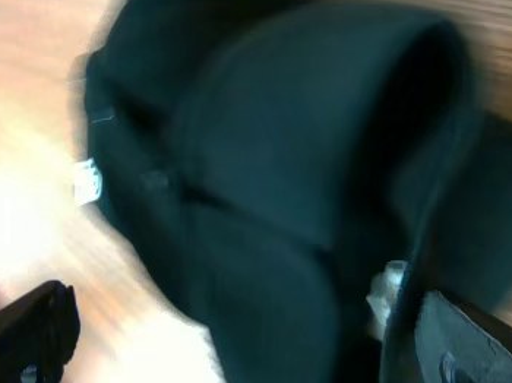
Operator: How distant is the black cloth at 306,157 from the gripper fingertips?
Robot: around 5.5 cm
